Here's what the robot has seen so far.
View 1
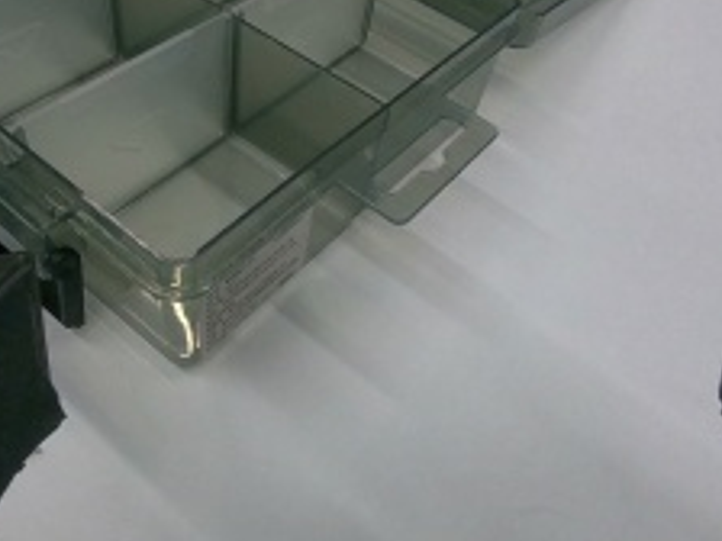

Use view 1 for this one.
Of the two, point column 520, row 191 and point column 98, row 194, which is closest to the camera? point column 98, row 194
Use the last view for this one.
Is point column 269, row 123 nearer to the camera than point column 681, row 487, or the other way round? point column 681, row 487
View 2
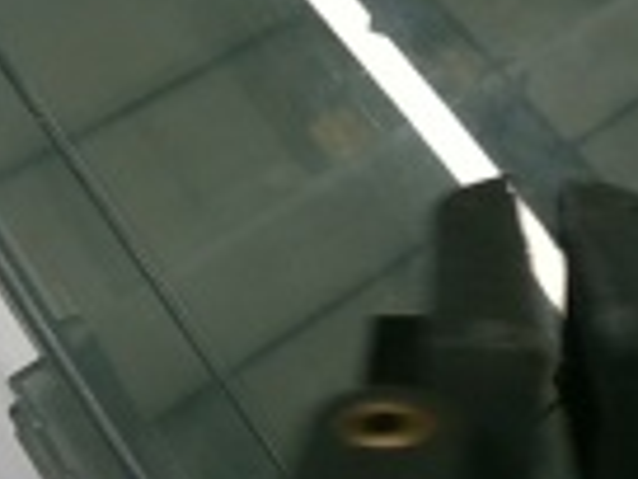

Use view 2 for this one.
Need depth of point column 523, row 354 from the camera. roughly 7.6 cm
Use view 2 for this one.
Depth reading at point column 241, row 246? roughly 10.6 cm
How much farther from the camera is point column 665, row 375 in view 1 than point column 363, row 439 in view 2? 10.5 cm
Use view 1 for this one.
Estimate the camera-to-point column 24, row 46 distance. roughly 18.2 cm
